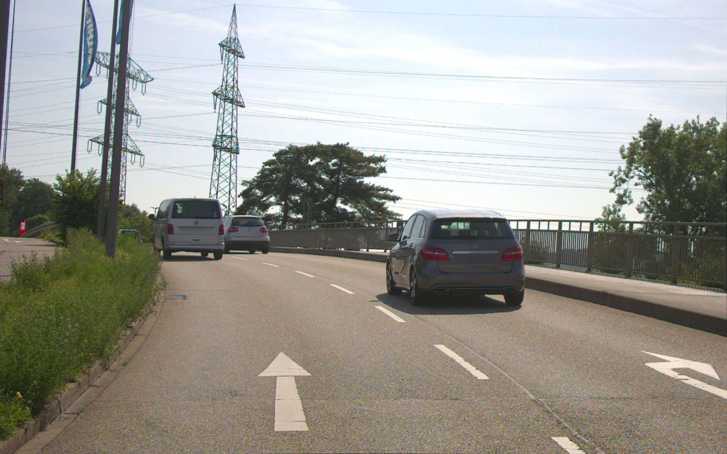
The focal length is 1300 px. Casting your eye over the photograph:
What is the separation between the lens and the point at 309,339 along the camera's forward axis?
15234mm

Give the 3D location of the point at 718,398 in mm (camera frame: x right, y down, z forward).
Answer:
(2908, 1431, 10571)

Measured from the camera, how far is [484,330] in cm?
1657

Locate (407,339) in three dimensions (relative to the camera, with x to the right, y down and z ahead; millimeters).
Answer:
(548, 1369, 15283)

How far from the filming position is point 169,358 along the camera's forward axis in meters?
13.3

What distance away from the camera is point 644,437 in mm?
8803

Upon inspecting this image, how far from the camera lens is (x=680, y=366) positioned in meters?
12.7

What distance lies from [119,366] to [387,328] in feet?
16.1

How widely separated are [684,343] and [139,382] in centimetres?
672

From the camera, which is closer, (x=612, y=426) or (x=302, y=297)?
(x=612, y=426)

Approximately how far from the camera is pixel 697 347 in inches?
575

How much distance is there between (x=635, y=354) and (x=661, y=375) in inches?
73.5

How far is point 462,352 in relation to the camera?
1391cm

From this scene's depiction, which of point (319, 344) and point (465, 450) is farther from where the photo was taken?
point (319, 344)

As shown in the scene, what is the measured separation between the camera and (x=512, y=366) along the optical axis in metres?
12.7

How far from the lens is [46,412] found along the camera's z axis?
908 centimetres

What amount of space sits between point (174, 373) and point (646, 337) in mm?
6425

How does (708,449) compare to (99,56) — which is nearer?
(708,449)

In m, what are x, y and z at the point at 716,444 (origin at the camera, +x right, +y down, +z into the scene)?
(2.33, 1.45, 8.50)

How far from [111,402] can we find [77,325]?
765 mm

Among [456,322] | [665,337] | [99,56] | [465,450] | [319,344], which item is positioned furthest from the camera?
[99,56]

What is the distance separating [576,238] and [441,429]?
23.9m

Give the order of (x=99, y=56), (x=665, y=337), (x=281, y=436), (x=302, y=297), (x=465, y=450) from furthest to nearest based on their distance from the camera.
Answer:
1. (x=99, y=56)
2. (x=302, y=297)
3. (x=665, y=337)
4. (x=281, y=436)
5. (x=465, y=450)
